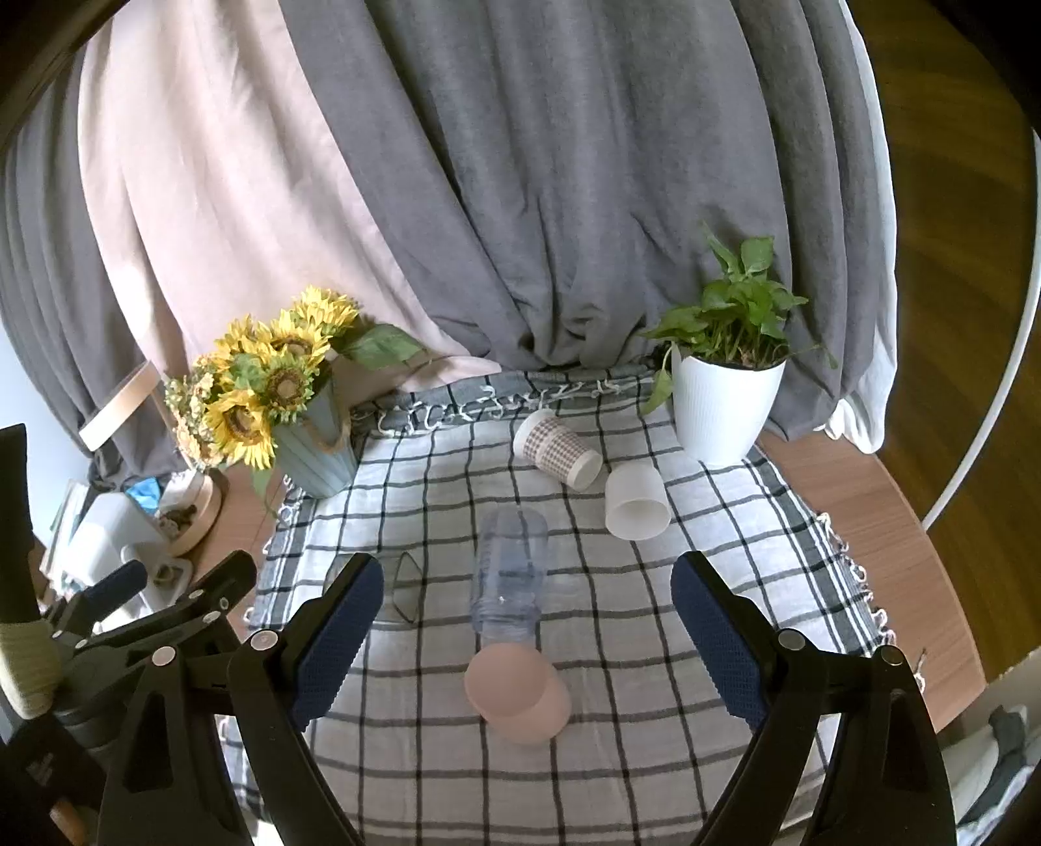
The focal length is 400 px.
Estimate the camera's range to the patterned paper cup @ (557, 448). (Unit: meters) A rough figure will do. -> I'd say 0.46 m.
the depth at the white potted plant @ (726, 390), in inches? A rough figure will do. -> I'd say 15 in.
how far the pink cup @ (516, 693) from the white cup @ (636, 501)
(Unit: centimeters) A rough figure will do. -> About 22 cm, straight-line.
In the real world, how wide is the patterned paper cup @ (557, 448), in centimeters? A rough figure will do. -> 6 cm or so.
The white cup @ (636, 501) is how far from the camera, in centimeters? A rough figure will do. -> The depth is 38 cm.
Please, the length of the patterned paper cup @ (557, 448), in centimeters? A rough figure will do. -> Roughly 11 cm.
